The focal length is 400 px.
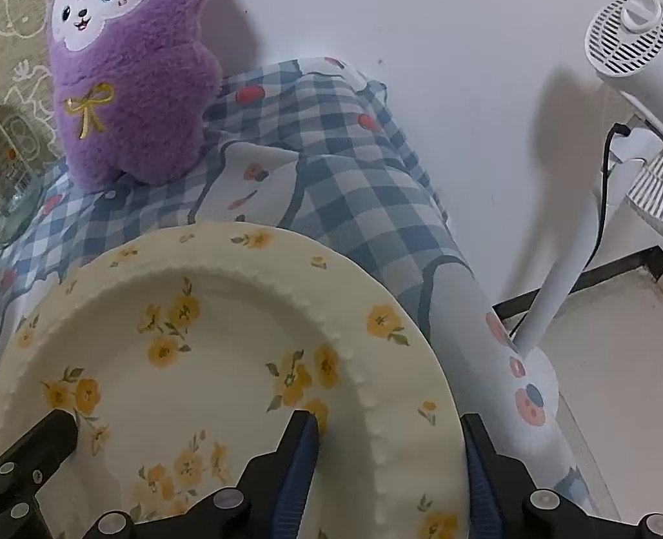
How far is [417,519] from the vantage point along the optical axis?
0.080 metres

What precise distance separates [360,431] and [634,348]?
40.80 inches

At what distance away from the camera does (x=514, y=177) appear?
0.520 meters

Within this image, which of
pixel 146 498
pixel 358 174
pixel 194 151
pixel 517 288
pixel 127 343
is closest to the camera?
pixel 146 498

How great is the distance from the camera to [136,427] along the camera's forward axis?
139mm

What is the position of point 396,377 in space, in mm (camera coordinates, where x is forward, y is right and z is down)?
(106, 18, 30)

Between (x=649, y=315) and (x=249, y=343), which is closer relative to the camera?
(x=249, y=343)

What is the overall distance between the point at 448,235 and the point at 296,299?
0.082 metres

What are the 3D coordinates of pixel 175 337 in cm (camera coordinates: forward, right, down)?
(15.3, -6.5, 2.6)

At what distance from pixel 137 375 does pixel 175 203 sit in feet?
0.372

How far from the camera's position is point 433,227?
173mm

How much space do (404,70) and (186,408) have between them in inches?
14.24

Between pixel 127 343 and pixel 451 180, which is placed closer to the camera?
pixel 127 343

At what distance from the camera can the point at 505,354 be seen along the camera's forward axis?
0.135m

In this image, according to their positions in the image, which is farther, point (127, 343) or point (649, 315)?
point (649, 315)

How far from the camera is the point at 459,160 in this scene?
47.6 cm

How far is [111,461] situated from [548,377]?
2.772 ft

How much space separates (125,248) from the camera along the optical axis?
0.538ft

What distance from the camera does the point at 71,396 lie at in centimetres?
14.1

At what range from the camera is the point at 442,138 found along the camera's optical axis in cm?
44.4

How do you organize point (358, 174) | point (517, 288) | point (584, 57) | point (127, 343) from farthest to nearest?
point (517, 288), point (584, 57), point (358, 174), point (127, 343)

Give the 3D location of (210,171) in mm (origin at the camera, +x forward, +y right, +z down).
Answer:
(238, -76, -62)

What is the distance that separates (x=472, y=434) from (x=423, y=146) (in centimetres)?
40.8
